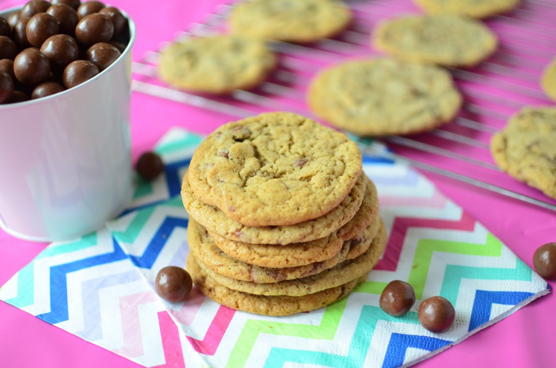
the cookie on cooling rack seen at (x=385, y=96) or the chocolate chip cookie seen at (x=274, y=169) nearer to camera Answer: The chocolate chip cookie.
Looking at the stack of cookies, how wide is it? Round it. Answer: Approx. 9 cm.
how long is the thing, the chocolate chip cookie seen at (x=274, y=169)
Round it. Answer: Approx. 7 cm.
The length of the cookie on cooling rack seen at (x=385, y=96) is what? Round it. Answer: Approx. 9 cm.
Report the depth value at the stack of cookies. Round it. Answer: Approx. 31 cm.
